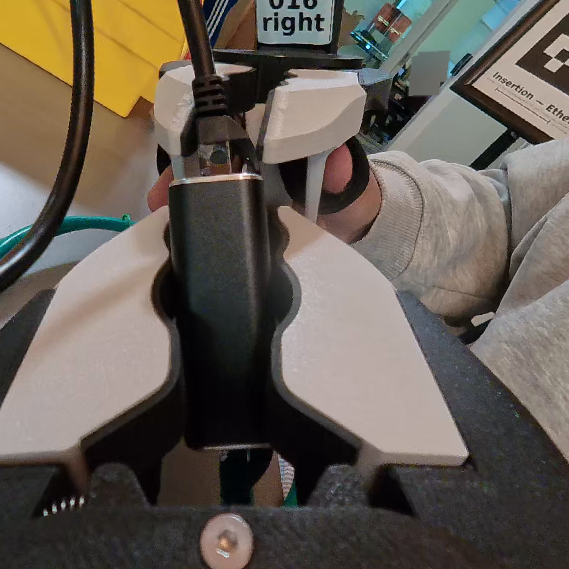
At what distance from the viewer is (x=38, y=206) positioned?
214 mm

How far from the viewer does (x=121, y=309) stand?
85 millimetres

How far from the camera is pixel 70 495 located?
0.210 feet

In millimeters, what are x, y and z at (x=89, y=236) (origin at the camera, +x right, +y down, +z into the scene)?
(-105, -27, 225)

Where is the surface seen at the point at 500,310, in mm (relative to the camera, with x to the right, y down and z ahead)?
(156, 16, 353)

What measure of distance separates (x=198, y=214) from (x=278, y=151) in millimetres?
32

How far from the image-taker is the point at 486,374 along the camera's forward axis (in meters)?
0.08

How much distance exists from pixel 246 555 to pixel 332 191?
14.6 centimetres

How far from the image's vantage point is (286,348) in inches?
3.21

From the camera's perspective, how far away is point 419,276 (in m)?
0.38

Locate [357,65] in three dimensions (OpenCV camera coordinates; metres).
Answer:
(0.032, -0.099, 0.195)

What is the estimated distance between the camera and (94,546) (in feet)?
0.17

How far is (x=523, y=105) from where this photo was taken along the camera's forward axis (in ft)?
2.45

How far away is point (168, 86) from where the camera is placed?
131 millimetres
